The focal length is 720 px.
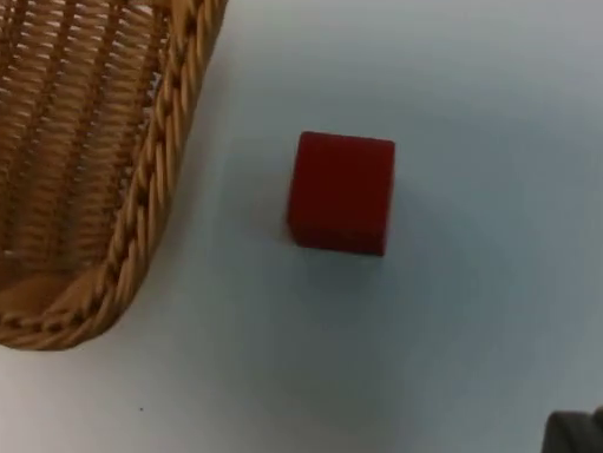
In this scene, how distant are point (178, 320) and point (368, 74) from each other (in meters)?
0.18

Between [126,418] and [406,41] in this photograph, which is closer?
[126,418]

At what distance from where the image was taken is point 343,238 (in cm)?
37.0

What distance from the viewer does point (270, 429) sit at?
1.223 ft

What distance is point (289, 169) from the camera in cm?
41.9

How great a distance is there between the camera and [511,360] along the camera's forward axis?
14.62 inches

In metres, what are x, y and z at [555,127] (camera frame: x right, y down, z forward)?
(0.144, -0.056, 0.411)

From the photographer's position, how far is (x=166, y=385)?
0.39m

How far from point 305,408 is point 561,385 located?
133mm

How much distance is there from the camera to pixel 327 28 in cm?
44.8

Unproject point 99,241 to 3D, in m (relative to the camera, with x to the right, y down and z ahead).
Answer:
(-0.112, 0.008, 0.404)

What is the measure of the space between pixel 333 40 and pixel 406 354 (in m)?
0.20

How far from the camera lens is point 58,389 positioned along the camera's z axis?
0.39 metres

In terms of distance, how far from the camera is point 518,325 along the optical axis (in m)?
0.38

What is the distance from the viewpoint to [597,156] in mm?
403

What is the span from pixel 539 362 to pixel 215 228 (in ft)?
0.63

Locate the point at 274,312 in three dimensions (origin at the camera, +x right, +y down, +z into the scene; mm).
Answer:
(-15, 47, 393)

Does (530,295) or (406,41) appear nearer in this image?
(530,295)

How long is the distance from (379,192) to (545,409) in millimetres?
140

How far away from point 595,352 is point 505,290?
54mm

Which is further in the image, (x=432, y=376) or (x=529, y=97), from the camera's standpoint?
(x=529, y=97)
